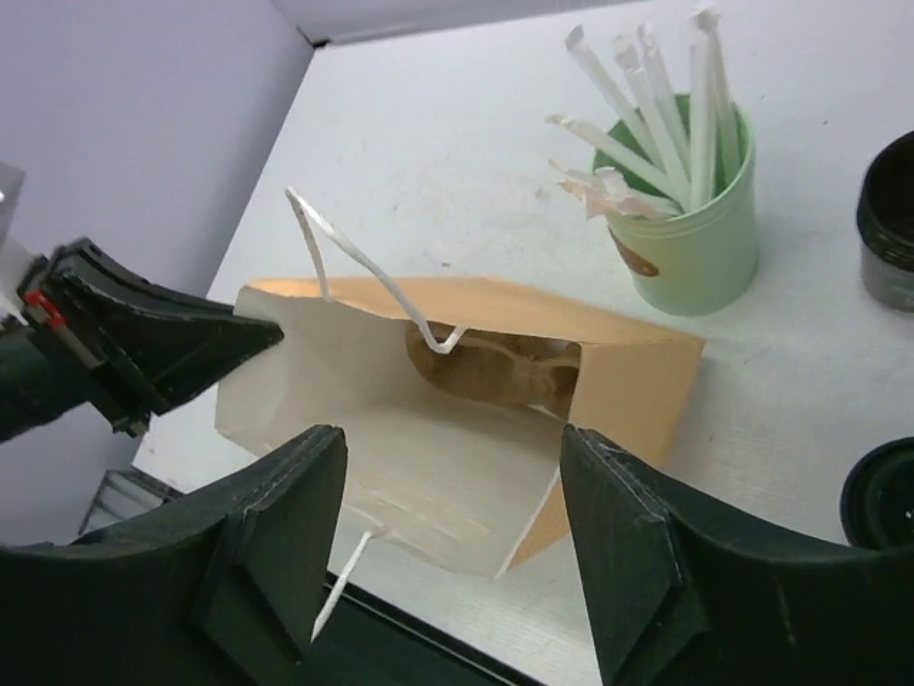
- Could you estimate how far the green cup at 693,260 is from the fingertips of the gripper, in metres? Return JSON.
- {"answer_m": 0.317}
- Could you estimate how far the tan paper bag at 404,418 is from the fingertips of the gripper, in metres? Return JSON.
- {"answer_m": 0.292}
